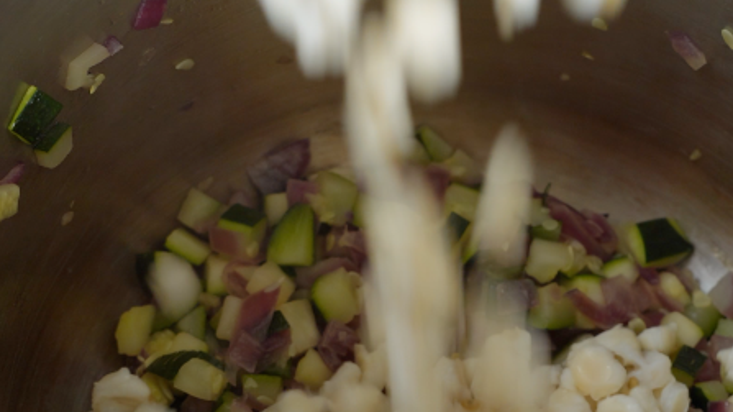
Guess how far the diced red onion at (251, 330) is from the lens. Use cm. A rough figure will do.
38
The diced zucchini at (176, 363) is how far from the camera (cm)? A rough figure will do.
37
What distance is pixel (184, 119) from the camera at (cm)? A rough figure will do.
38
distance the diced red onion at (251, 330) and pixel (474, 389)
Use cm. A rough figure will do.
5
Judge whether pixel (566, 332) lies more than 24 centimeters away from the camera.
yes
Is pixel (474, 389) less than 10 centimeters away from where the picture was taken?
no
